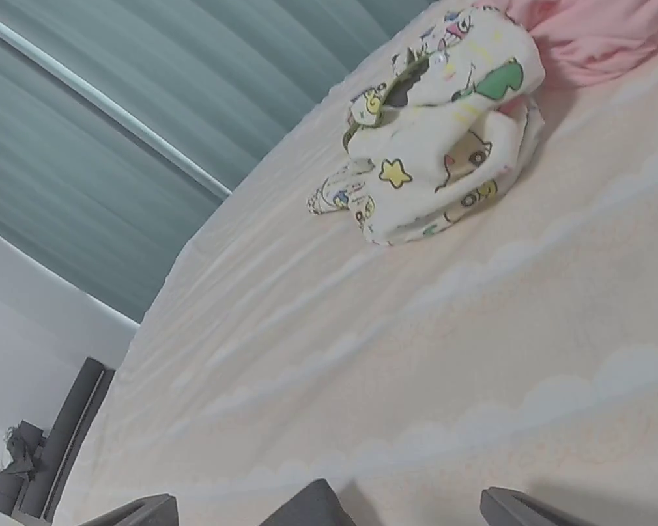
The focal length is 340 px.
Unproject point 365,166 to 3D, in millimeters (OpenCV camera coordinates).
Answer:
(33, -89, 313)

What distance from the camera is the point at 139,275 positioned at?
7.285ft

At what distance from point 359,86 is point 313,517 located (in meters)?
0.845

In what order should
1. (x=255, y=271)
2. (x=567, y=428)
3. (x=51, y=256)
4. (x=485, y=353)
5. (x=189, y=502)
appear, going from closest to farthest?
(x=567, y=428) < (x=485, y=353) < (x=189, y=502) < (x=255, y=271) < (x=51, y=256)

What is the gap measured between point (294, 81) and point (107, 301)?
2176 mm

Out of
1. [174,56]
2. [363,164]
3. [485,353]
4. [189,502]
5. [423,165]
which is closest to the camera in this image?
[485,353]

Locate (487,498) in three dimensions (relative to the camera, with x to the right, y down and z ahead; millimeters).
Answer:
(47, 66, 77)

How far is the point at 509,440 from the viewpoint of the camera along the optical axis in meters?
0.104

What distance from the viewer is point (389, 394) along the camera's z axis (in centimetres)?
15.9

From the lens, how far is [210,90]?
4.760 ft

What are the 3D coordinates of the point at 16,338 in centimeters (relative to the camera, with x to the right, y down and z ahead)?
(-229.5, 44.5, 186.2)

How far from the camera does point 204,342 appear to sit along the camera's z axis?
0.438m

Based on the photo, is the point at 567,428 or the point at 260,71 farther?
the point at 260,71

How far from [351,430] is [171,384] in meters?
0.392

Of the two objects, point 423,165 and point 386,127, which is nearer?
point 423,165

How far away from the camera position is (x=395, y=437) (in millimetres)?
140

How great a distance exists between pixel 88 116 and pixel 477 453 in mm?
2076

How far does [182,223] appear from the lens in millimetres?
1936

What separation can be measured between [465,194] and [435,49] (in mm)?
173

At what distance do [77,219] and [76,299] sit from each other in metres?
0.793

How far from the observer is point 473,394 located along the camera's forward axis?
0.127 m

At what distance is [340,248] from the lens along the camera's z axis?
0.303 meters

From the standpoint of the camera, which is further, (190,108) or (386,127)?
(190,108)
